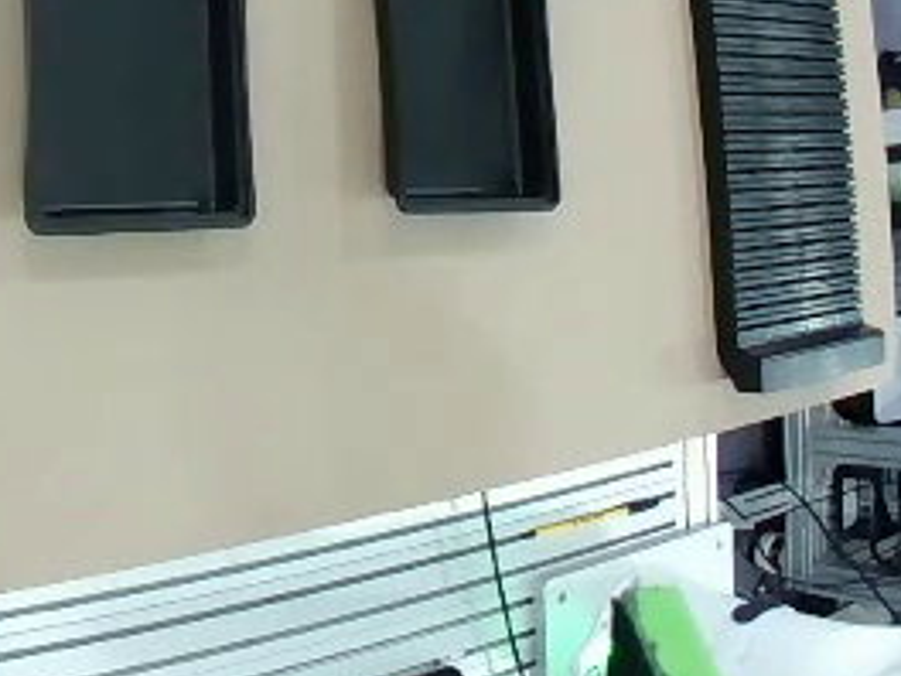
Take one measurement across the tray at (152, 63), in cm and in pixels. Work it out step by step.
Physical size ≈ 12.8 cm
Edges: (30, 65), (245, 62)
Size in pixels = √((245 − 30)² + (65 − 62)²) = 215 px
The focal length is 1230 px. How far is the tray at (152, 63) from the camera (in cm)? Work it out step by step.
Distance from the camera = focal length × physical size / size in pixels = 1230 × 12.8 / 215 = 73.2 cm
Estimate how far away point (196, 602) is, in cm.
87.8
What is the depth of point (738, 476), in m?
2.226
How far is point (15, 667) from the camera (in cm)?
81.2
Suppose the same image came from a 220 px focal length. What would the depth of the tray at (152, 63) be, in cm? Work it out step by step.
Distance from the camera = focal length × physical size / size in pixels = 220 × 12.8 / 215 = 13.1 cm
